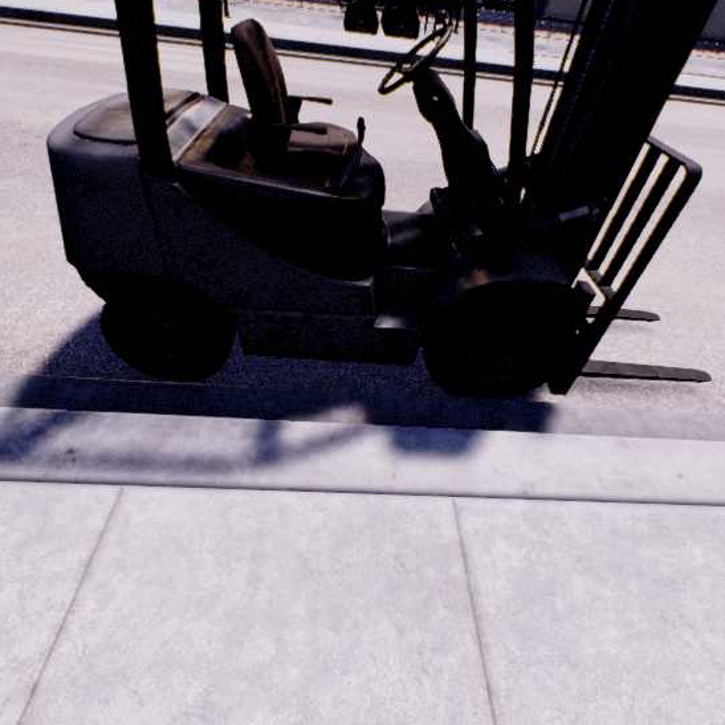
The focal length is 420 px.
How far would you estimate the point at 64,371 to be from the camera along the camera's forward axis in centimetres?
230

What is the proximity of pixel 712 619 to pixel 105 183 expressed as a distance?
2.66 metres

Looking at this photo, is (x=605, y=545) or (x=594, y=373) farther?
(x=594, y=373)

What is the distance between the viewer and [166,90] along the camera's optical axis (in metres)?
2.18

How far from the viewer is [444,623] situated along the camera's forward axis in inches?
52.7

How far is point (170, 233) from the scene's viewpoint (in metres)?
1.75

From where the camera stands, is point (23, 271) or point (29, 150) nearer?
point (23, 271)

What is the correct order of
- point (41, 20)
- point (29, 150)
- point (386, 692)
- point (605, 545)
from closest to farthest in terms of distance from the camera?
point (386, 692), point (605, 545), point (29, 150), point (41, 20)

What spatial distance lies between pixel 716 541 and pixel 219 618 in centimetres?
185

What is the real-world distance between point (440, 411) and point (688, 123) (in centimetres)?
1041

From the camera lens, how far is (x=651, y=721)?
1.20m

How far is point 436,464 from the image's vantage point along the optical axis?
1.75 meters

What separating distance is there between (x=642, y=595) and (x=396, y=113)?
7.50 m

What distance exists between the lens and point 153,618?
1.27m

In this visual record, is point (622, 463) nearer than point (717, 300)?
Yes

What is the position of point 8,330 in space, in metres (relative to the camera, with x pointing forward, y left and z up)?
(2.49, 2.08, 0.18)

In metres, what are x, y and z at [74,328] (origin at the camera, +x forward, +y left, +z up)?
(2.56, 1.73, 0.21)

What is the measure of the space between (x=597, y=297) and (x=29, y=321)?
3.98m

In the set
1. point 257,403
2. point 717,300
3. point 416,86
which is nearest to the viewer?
point 416,86

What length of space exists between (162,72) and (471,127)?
25.3 ft

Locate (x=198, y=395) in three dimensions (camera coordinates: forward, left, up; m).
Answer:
(2.18, 0.84, -0.17)

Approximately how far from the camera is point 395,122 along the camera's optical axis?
6658mm

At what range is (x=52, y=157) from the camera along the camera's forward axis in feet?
5.24
